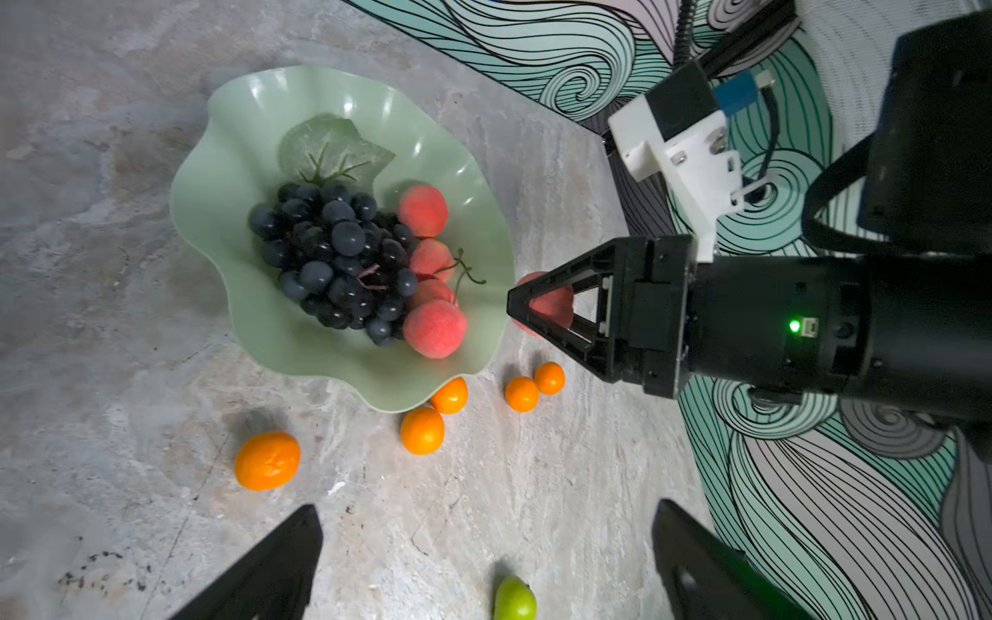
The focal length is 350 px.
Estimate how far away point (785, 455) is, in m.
0.533
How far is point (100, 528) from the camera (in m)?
0.168
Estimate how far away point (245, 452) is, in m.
0.191
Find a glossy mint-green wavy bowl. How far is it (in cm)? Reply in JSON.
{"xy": [229, 177], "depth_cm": 19.6}
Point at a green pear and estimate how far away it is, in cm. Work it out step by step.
Location: (514, 597)
Endpoints: (495, 597), (535, 597)
Apparent size = 535 - 495 = 40 px
True size ≈ 3.1 cm
Depth = focal length * true size / apparent size = 350 * 3.1 / 40 = 27.1 cm
